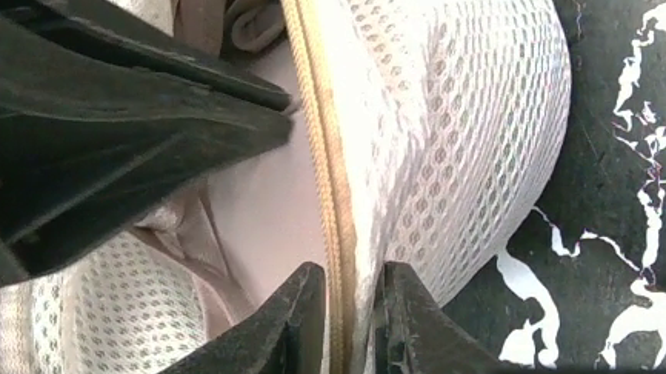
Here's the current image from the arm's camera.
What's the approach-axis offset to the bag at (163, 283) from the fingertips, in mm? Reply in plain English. The bag: 35 millimetres.
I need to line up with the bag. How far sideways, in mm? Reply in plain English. 63 millimetres to the left, roughly.
